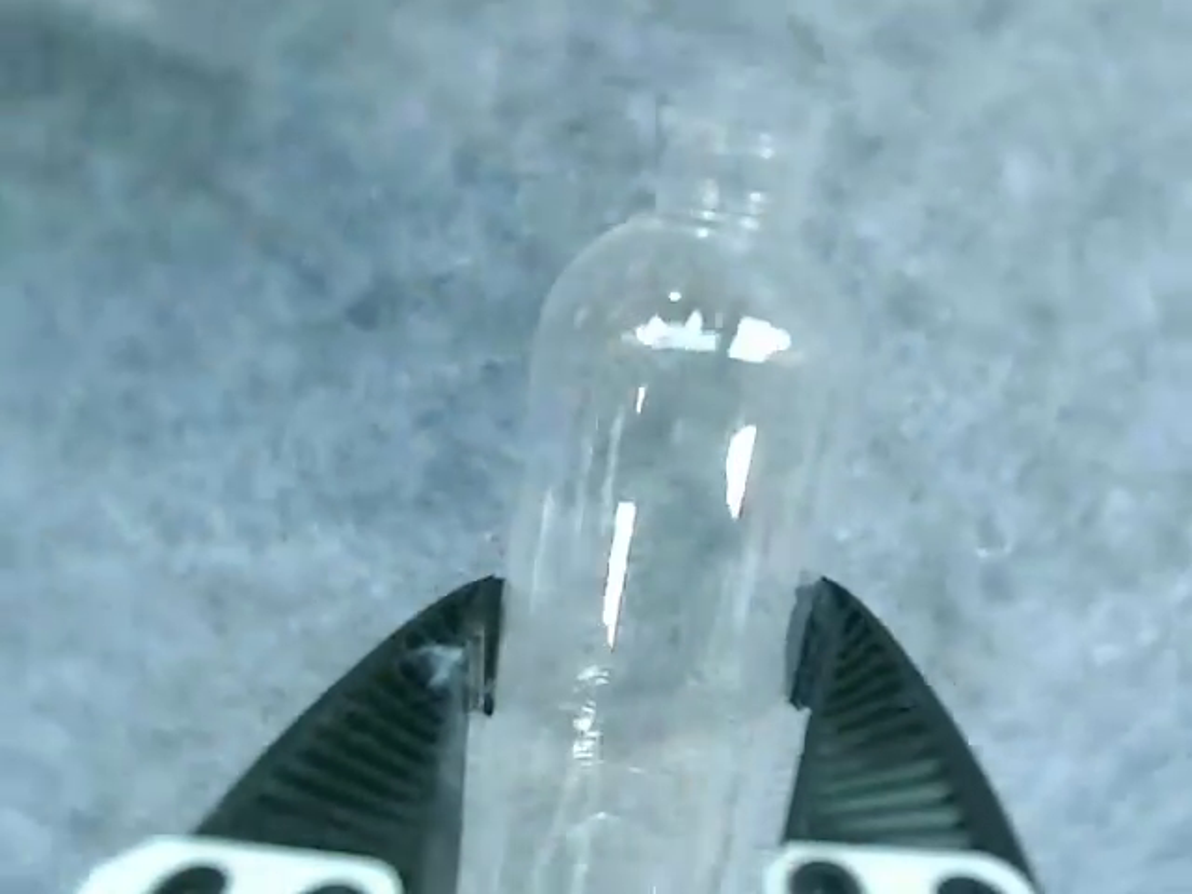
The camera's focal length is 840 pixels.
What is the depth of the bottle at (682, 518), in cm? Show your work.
True size: about 4.4 cm
Edges: (520, 493), (807, 539)
Apparent size = sqrt((807 - 520)^2 + (539 - 493)^2) = 291 px
Depth = focal length * true size / apparent size = 840 * 4.4 / 291 = 12.7 cm
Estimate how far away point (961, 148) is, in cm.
11.8
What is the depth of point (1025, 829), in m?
0.16
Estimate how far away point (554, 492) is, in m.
0.12
